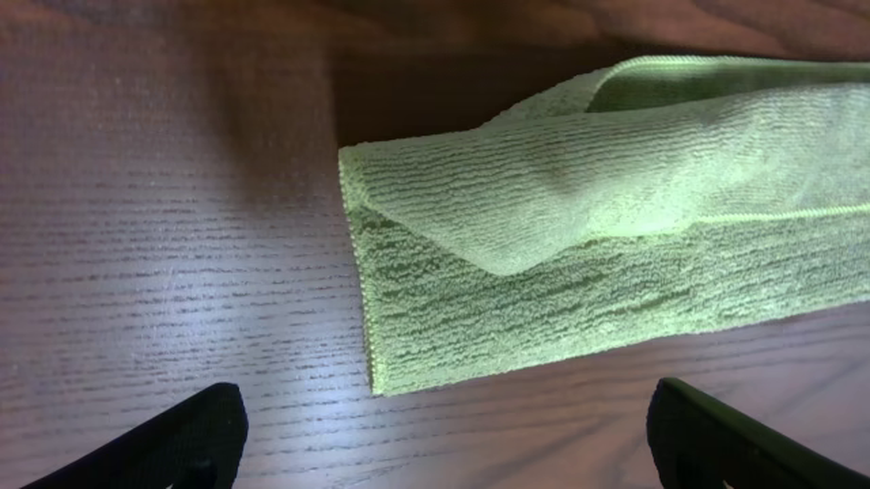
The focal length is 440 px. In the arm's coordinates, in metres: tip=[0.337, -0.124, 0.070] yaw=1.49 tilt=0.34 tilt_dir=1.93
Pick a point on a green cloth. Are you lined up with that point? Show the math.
Green cloth: pixel (642, 212)
Spot straight below the gripper: (380, 289)
Error right in the image ~ 0.103 m
Error up in the image ~ 0.022 m
Image right, in the arm's axes = (cos(yaw), sin(yaw)) = (cos(1.49), sin(1.49)) = (0.081, 0.997)
Image up, in the arm's axes = (-sin(yaw), cos(yaw)) = (-0.997, 0.081)
Move = error right * image right + error up * image up = 0.103 * (0.081, 0.997) + 0.022 * (-0.997, 0.081) = (-0.014, 0.104) m
Target = tip + move = (0.337, -0.124) + (-0.014, 0.104) = (0.323, -0.020) m
Distance to move = sqrt((-0.014)**2 + 0.104**2) = 0.105 m
Lined up (within 0.02 m)? 0.105 >= 0.02, so no
